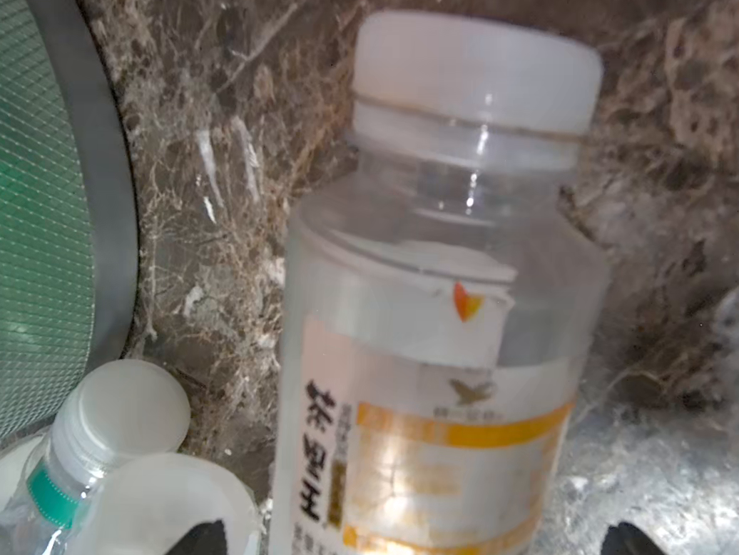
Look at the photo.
| the white-capped tea bottle position wrt fingertips (centimeters; use signs: + is left and up and forward) | -0.4, +4.9, -0.7 |
